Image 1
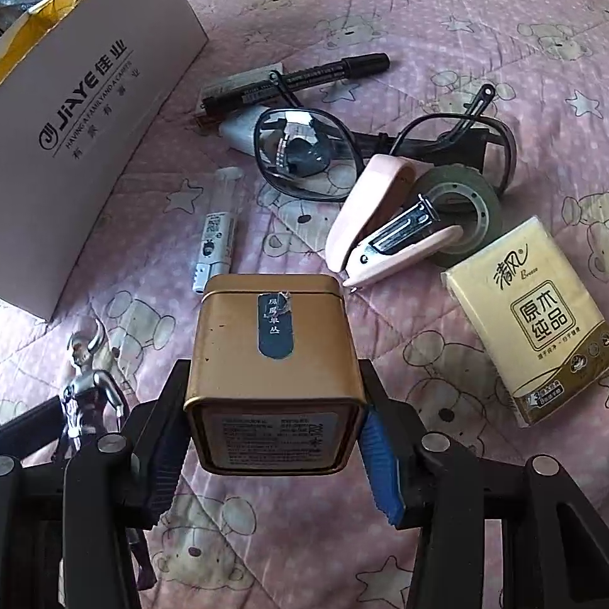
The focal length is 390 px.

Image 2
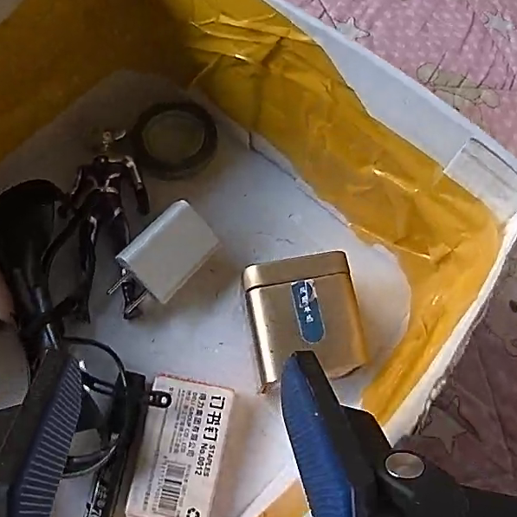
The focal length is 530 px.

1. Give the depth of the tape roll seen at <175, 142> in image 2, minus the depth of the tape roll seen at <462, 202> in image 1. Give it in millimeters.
137
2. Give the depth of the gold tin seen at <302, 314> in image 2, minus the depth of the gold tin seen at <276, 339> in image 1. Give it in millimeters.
109
